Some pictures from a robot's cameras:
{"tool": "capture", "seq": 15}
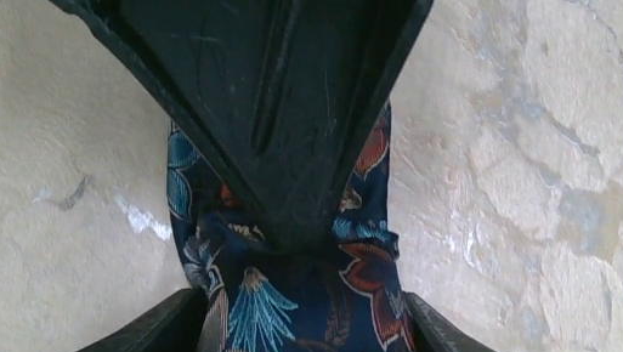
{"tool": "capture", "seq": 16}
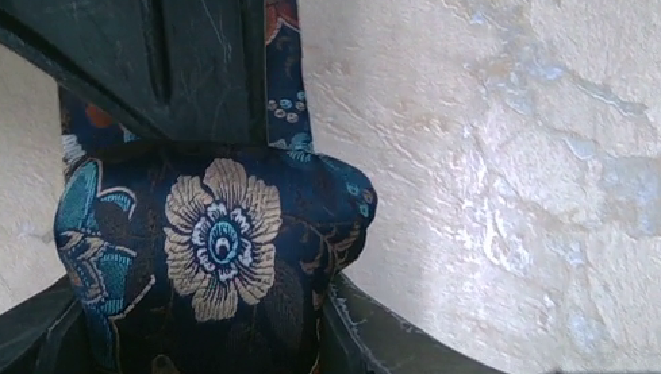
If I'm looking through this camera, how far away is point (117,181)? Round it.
About 4 in.
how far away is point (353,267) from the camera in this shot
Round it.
About 7 in.
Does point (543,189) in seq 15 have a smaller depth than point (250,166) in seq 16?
Nope.
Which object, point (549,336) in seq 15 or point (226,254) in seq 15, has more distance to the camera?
Point (549,336) in seq 15.
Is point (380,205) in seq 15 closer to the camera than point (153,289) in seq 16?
Nope.
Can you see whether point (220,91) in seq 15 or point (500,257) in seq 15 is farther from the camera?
Point (500,257) in seq 15.
